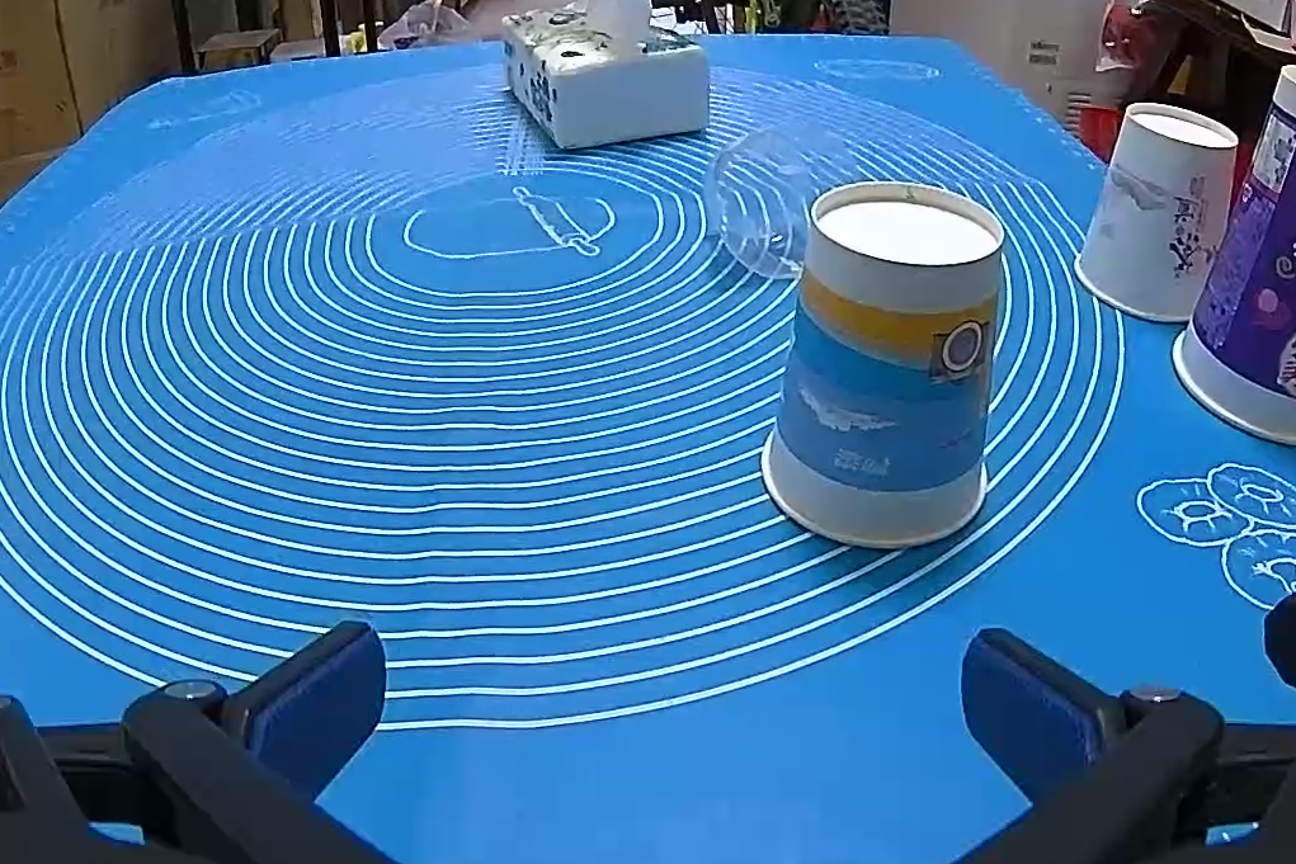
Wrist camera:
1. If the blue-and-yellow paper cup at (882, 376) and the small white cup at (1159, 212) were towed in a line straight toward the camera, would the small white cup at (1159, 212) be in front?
No
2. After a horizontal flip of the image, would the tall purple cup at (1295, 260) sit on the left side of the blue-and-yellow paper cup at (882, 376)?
Yes
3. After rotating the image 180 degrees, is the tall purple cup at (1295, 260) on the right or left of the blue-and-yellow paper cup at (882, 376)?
Left
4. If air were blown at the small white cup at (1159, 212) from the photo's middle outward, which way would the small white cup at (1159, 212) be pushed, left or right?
Right
